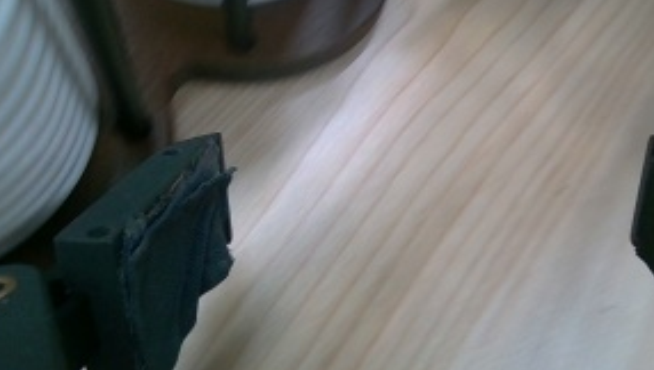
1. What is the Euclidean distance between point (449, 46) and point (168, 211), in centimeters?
About 12.9 cm.
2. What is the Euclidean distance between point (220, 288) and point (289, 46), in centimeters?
About 7.1 cm.
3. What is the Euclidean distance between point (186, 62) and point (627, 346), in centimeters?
About 15.2 cm.
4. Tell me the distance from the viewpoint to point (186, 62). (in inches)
About 5.5 in.
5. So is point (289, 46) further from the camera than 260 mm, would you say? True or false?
False.
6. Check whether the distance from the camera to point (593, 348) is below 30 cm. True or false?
True.
